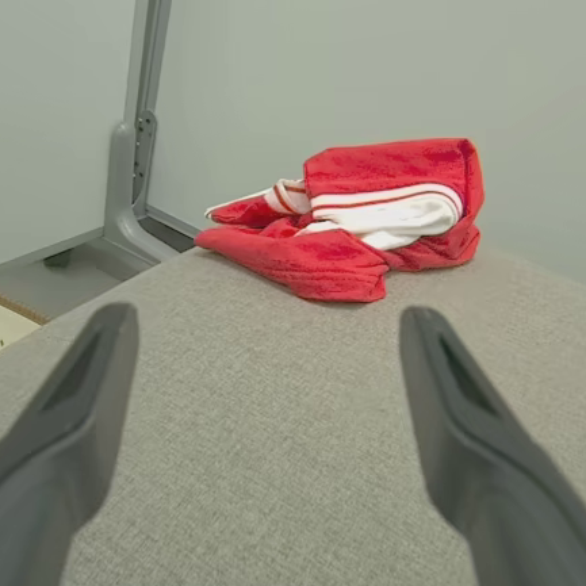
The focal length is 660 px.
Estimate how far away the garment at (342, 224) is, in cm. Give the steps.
True size ≈ 20.1 cm
Edge pixels: (196, 239), (476, 212)
Size in the image = √((476 - 196)² + (239 - 212)²) = 281 px
Distance = focal length × true size / size in the image = 660 × 20.1 / 281 = 47.2 cm
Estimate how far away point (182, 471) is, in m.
0.280
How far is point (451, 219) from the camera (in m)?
0.457
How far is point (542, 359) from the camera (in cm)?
39.5
